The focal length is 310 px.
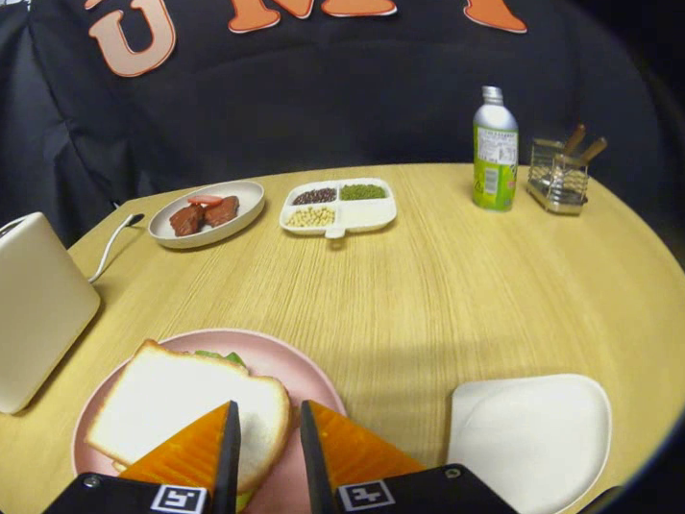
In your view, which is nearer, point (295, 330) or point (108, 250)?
point (295, 330)

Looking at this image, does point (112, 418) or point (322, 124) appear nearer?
point (112, 418)

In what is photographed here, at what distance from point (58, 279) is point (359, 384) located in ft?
1.07

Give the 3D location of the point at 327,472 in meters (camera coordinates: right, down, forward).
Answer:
(0.000, 0.078, 0.078)

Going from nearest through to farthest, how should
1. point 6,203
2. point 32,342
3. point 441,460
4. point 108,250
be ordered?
1. point 441,460
2. point 32,342
3. point 108,250
4. point 6,203

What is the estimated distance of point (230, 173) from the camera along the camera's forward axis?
2.604 ft

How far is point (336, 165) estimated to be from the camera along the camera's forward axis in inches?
28.41

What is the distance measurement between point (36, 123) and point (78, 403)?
105.9 centimetres

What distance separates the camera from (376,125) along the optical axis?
0.64m

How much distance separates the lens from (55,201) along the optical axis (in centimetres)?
70.2

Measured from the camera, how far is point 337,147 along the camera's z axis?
2.265 feet

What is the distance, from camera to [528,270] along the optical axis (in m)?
0.30

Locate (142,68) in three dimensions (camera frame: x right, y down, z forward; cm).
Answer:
(-47.8, -60.3, 56.9)

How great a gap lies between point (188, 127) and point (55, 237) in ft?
1.99

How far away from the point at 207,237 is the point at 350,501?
418 millimetres

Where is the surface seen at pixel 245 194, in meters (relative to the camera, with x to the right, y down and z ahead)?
(-0.170, -0.132, 0.540)

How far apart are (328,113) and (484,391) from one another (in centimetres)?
65.8

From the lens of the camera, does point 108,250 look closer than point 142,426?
No

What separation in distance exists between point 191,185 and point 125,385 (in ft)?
2.76

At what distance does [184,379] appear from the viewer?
0.16 m

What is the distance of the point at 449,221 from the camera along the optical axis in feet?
1.31

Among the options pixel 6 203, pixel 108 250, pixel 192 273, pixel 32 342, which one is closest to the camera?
pixel 32 342

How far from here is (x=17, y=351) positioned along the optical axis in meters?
0.17
